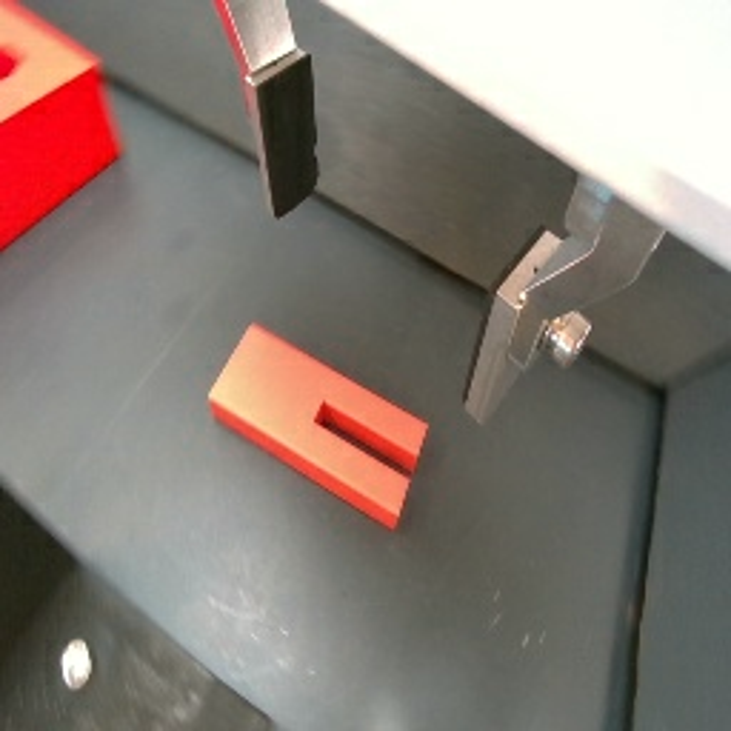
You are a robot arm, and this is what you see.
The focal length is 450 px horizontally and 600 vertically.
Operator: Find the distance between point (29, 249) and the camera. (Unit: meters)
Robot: 0.268 meters
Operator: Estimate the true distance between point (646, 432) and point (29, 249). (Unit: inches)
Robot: 14.5 inches
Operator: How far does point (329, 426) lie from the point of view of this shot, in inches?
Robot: 9.0 inches
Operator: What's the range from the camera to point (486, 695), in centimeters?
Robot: 18.1 centimeters
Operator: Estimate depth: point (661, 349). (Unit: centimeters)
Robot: 24.3 centimeters
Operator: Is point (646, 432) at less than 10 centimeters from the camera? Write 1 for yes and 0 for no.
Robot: 0
